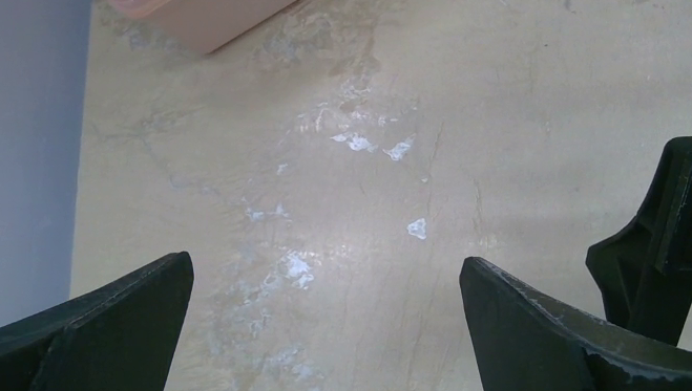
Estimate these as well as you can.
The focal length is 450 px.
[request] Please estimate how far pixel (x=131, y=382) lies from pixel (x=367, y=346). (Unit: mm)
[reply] Close to 292 mm.
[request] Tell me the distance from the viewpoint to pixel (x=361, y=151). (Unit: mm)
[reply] That's 403 mm.
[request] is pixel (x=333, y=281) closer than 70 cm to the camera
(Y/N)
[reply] Y
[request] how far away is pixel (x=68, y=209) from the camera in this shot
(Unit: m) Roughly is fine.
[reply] That's 0.46 m.
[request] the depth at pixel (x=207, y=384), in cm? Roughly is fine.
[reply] Maybe 40 cm.
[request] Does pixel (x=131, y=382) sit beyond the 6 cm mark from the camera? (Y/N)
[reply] Y
